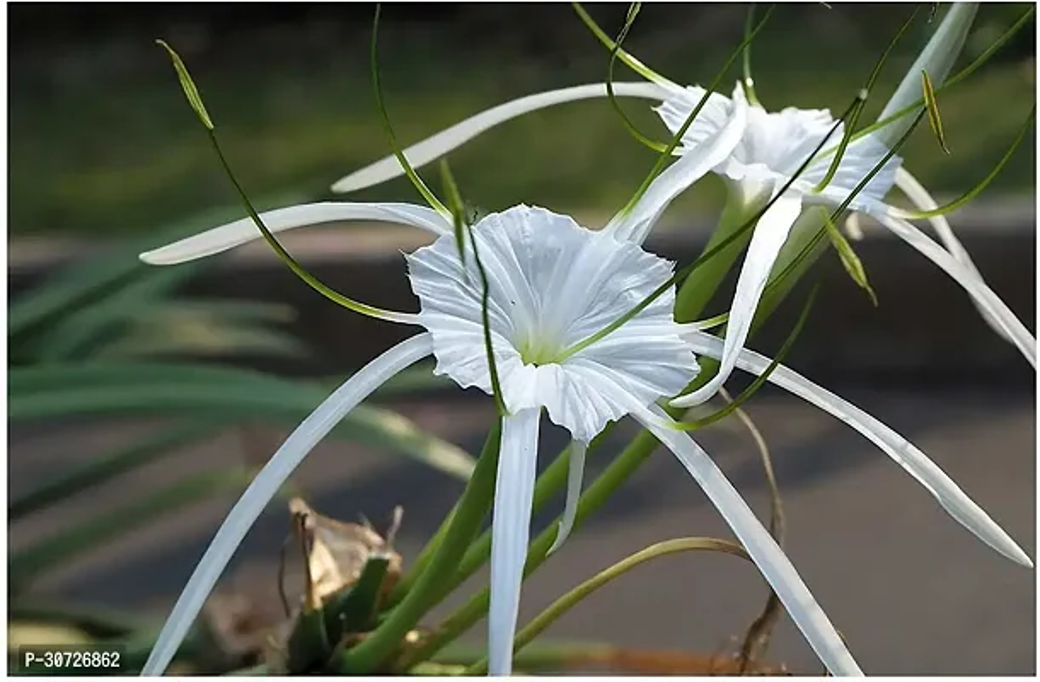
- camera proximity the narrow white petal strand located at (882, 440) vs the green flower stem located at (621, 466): the narrow white petal strand
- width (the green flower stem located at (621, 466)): 0.5 inches
